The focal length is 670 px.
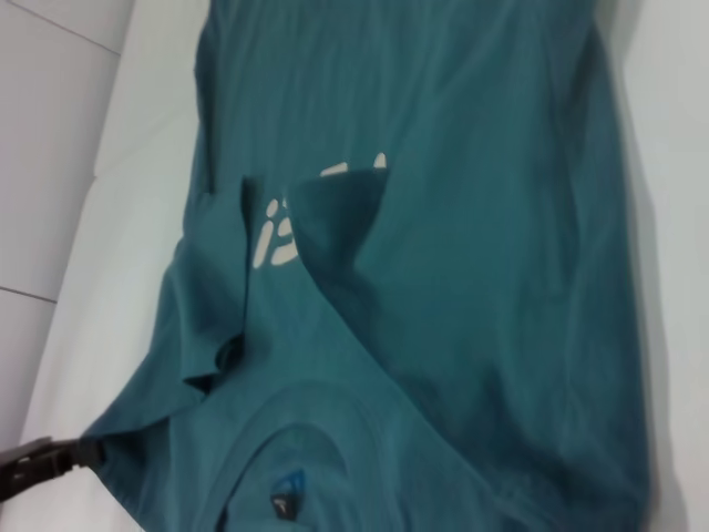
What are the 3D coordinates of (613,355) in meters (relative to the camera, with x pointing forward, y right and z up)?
(0.245, 0.091, -0.031)

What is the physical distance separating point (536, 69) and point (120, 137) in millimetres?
705

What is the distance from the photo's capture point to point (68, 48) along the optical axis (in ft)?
3.241

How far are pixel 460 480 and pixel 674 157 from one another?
0.148 metres

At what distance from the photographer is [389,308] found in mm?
336

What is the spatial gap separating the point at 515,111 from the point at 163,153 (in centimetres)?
51.2

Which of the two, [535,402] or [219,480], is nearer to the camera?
[535,402]

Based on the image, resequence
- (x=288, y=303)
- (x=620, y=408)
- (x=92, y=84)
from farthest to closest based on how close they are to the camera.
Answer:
(x=92, y=84) > (x=288, y=303) > (x=620, y=408)

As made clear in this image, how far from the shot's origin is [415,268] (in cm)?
33.0

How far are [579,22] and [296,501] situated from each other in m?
0.270

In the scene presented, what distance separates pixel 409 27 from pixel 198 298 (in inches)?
9.42

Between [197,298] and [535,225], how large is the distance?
28.9 cm

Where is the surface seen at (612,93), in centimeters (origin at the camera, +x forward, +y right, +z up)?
(28.0, 10.4, 7.3)

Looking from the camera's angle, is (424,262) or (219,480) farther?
(219,480)

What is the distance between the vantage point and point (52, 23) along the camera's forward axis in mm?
976

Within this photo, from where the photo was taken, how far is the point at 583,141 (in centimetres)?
27.7

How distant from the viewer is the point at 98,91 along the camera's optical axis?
1011 mm

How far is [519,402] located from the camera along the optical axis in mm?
264

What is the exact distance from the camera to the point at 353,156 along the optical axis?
41.4 centimetres

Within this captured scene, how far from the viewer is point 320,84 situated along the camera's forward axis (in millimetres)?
476

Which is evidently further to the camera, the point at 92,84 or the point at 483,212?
the point at 92,84

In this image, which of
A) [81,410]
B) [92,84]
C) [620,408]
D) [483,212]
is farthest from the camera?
[92,84]

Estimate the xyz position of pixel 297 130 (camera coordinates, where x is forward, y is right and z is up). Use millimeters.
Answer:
(483, -46, 100)
